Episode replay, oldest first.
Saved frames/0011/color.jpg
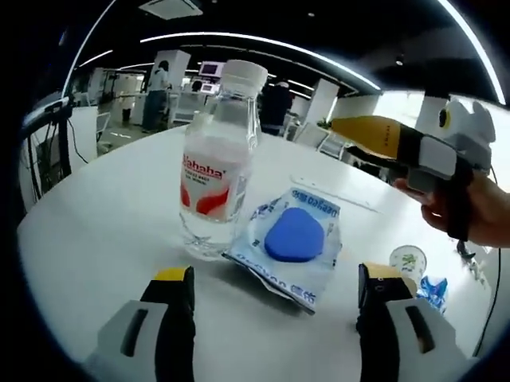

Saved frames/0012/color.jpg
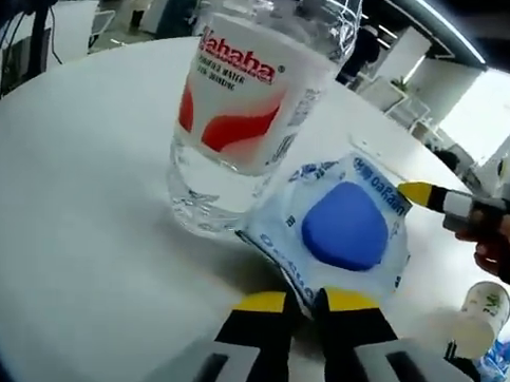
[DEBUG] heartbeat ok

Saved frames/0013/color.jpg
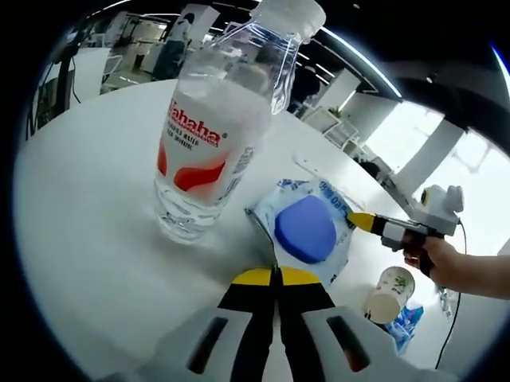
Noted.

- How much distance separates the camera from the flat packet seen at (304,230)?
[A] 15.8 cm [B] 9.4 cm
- [A]
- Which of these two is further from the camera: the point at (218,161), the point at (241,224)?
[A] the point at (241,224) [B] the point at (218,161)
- [A]
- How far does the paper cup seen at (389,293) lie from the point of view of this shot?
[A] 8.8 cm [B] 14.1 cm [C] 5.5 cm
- [B]
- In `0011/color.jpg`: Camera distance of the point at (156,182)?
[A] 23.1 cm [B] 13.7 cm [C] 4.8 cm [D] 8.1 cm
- [A]
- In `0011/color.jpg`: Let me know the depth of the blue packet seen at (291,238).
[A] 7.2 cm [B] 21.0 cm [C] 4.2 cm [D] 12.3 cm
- [B]
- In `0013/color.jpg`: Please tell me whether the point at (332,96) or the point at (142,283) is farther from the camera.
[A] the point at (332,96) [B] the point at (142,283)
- [A]
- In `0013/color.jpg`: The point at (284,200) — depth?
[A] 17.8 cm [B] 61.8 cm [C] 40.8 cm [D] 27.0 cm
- [A]
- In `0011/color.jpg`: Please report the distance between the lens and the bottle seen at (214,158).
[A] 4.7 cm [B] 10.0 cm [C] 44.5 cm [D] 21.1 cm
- [B]
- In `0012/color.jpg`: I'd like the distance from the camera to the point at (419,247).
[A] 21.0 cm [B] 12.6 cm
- [A]
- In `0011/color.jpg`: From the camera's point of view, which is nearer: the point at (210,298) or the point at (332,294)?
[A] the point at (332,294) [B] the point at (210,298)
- [B]
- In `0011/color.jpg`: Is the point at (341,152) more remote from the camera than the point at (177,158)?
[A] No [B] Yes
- [B]
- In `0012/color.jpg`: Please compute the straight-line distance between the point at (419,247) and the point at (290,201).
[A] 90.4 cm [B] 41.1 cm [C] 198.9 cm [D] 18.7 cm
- [D]
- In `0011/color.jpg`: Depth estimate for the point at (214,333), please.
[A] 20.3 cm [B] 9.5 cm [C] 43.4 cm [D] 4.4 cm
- [B]
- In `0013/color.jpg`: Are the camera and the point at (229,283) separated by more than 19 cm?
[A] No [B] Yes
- [A]
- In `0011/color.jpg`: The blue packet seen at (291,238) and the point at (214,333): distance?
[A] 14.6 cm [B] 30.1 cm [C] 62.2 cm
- [A]
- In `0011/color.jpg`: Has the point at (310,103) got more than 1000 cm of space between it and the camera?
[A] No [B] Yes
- [A]
